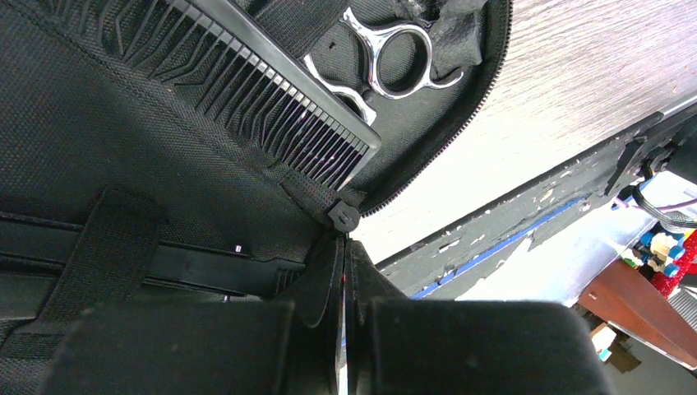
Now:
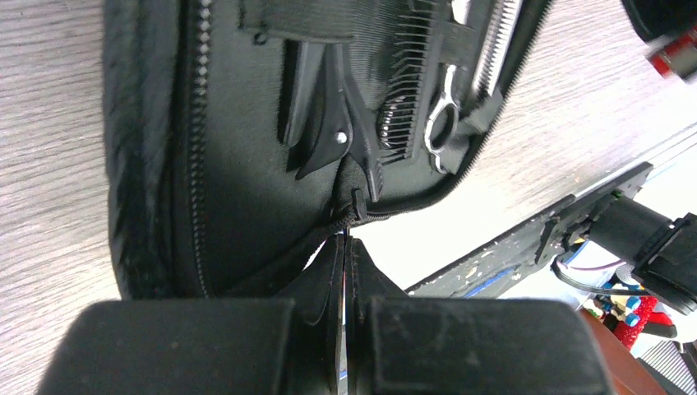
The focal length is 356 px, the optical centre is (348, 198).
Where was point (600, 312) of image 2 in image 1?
[639, 262]
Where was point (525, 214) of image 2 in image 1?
[612, 128]
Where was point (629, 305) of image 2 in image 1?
[671, 255]
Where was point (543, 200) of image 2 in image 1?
[635, 112]
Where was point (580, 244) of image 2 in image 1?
[649, 178]
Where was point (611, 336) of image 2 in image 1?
[649, 286]
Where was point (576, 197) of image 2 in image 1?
[664, 115]
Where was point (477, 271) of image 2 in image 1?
[551, 196]
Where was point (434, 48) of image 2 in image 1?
out of view
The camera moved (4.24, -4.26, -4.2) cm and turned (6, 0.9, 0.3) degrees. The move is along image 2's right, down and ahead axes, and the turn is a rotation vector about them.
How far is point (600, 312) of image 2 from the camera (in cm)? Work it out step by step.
Same point in image 1: (639, 262)
Lens distortion: small
Corrected for the turn = (639, 262) rotated by (-6, -0.9, -0.3) degrees = (637, 299)
Disparity in x = 637 - 600 = 37 px
Pixels from centre = 637 - 348 = 289 px
Depth = (focal length * move right - pixels from centre * move ahead) / disparity = (356 * 4.24 - 289 * (-4.2)) / 37 = (1509.44 - (-1213.8)) / 37 = 2723.24 / 37 = 73.6 cm
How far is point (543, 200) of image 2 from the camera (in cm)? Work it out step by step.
Same point in image 1: (635, 112)
Lens distortion: small
Corrected for the turn = (635, 112) rotated by (-6, -0.9, -0.3) degrees = (620, 150)
Disparity in x = 620 - 543 = 77 px
Pixels from centre = 620 - 348 = 272 px
Depth = (focal length * move right - pixels from centre * move ahead) / disparity = (356 * 4.24 - 272 * (-4.2)) / 77 = (1509.44 - (-1142.4)) / 77 = 2651.84 / 77 = 34.4 cm
